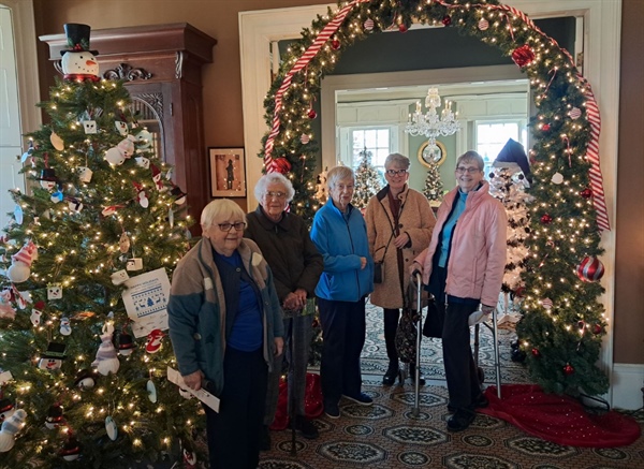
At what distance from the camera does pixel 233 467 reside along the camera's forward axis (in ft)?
7.21

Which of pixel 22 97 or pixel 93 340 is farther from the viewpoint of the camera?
pixel 22 97

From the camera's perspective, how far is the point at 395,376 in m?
3.81

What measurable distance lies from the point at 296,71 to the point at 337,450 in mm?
2286

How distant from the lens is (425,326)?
3.54 metres

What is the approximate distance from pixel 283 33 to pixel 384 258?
173 centimetres

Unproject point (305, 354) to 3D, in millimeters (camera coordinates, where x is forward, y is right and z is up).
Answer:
(2951, -92, -664)

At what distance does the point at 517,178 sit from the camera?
4.75 metres

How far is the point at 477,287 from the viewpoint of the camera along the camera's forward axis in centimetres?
292

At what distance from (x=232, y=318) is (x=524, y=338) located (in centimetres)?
214

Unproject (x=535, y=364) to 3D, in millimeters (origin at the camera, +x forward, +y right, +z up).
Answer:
(3410, 1361, -829)

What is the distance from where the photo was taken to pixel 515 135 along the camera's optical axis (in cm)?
1148

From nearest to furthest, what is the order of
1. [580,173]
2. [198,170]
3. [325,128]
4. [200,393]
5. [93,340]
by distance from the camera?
[200,393] < [93,340] < [580,173] < [198,170] < [325,128]

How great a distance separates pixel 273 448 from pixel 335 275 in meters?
1.02

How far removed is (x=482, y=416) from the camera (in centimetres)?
329

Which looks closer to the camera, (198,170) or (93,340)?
(93,340)

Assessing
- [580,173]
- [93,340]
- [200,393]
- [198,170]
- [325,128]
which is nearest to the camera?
[200,393]

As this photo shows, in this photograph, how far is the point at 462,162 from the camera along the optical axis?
3027 millimetres

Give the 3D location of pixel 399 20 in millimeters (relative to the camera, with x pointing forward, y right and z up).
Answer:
(3334, 486, 1334)

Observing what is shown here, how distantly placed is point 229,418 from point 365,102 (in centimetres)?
1030

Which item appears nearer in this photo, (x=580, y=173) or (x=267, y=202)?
(x=267, y=202)

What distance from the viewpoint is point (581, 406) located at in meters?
3.34

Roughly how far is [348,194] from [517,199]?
2.35m
